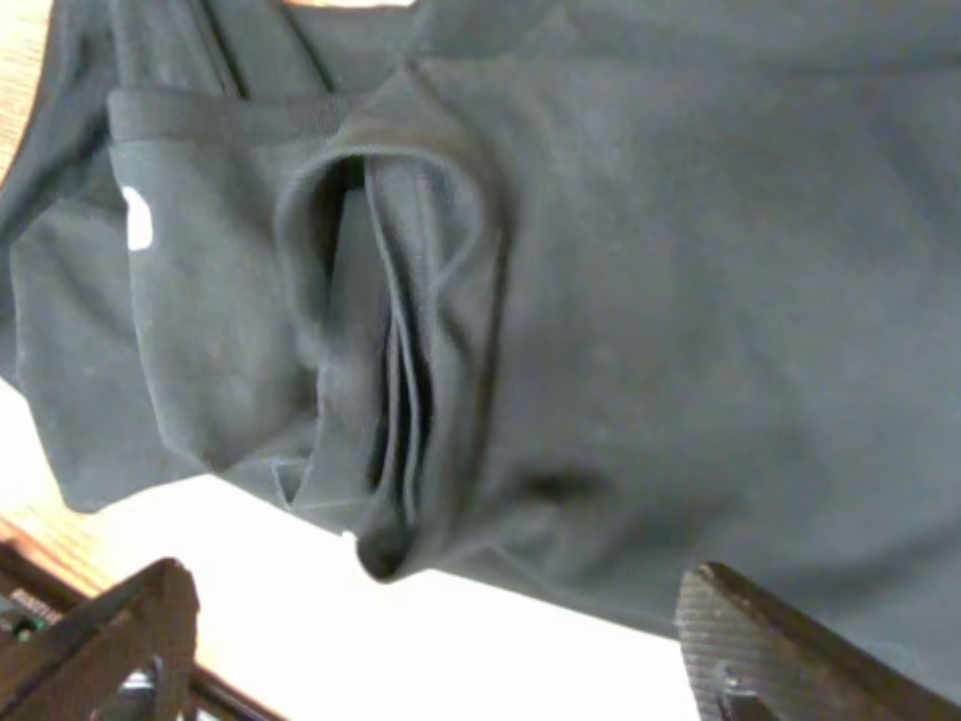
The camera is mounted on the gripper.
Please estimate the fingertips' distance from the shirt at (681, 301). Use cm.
14.4 centimeters.
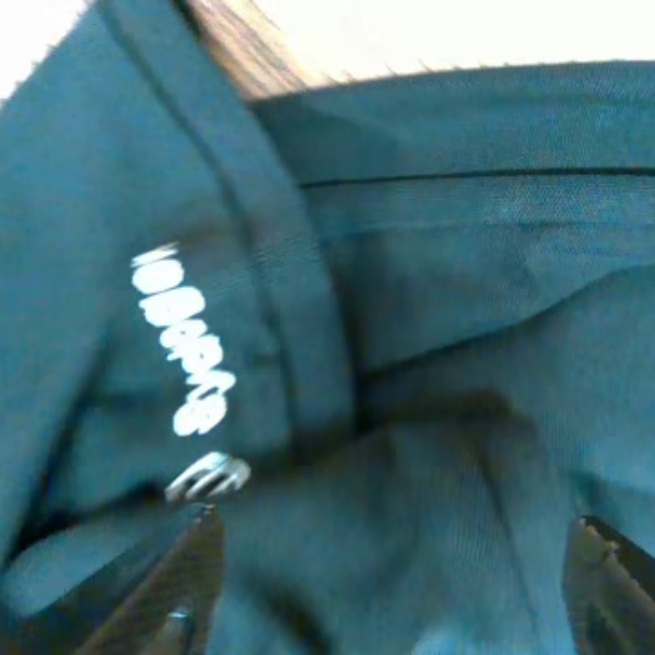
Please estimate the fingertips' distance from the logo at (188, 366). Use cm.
7.9 centimeters.
